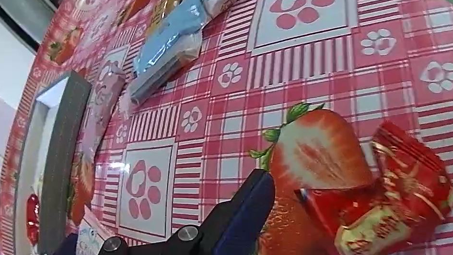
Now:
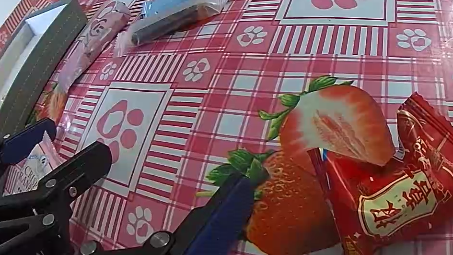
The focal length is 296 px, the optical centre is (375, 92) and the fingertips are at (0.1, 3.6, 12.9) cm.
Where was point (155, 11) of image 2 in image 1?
[143, 68]
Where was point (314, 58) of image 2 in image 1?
[287, 86]
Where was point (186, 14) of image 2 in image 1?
[170, 66]
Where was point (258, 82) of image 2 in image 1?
[244, 122]
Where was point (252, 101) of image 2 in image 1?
[242, 141]
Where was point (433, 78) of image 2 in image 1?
[400, 83]
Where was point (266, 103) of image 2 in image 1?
[254, 142]
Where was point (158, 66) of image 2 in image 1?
[161, 121]
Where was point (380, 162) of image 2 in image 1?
[358, 183]
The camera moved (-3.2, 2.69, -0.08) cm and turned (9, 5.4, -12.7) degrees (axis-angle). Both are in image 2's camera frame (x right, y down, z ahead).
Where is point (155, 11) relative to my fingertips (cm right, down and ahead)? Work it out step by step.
Same point in image 1: (143, 68)
Lens distortion: too large to triangulate
Depth by eye ≈ 17.4 cm
Right of the camera ≈ -16.8 cm
Down from the camera ≈ -6.2 cm
Offset = (right, down, depth) - fingertips = (-16.8, -6.2, 17.4) - (0.1, 3.6, 12.9) = (-16.9, -9.8, 4.5) cm
Between the fingers? no
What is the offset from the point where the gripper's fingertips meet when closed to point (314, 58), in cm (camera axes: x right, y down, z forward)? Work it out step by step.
Same point in image 1: (287, 86)
Lens distortion: small
With the camera's turn undone = (287, 86) rotated by (-9, -5.4, 12.7) degrees = (254, 110)
Disparity in x = 254 - 314 = -60 px
Pixels from centre = 254 - 375 = -121 px
Depth = (focal length * move right - pixels from centre * move ahead) / disparity = (296 * (-3.2) - (-121) * (-0.08)) / (-60) = (-947.2 - 9.68) / (-60) = -956.88 / (-60) = 15.9 cm
Right of the camera = (x - centre x) * depth / focal length = (314 - 375) * 15.9 / 296 = -3.3 cm
Down from the camera = (y - centre y) * depth / focal length = (58 - 92) * 15.9 / 296 = -1.8 cm
Offset = (right, down, depth) - fingertips = (-3.3, -1.8, 15.9) - (0.1, 3.6, 12.9) = (-3.4, -5.4, 3.0) cm
Between the fingers? no
